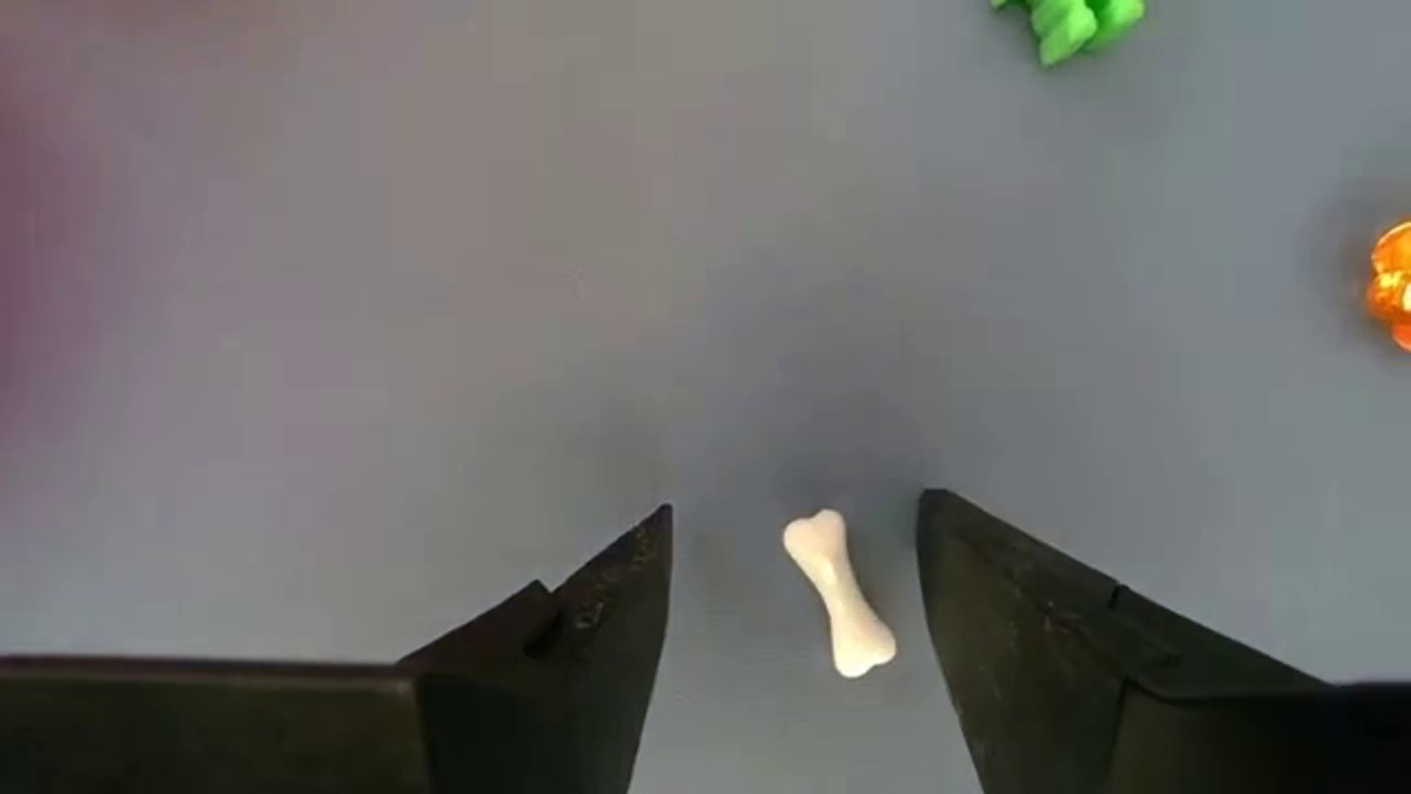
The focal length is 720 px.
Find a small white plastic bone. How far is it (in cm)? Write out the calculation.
Pixel: (838, 594)
Edge pixels: (807, 517), (871, 669)
Apparent span = sqrt((871 - 807)**2 + (669 - 517)**2) = 165 px
Real span ~ 2.5 cm
Distance from the camera = focal length * real span / apparent span = 720 * 2.5 / 165 = 10.9 cm
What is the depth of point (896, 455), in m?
0.109
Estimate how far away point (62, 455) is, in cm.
11.5
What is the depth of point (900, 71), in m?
0.105
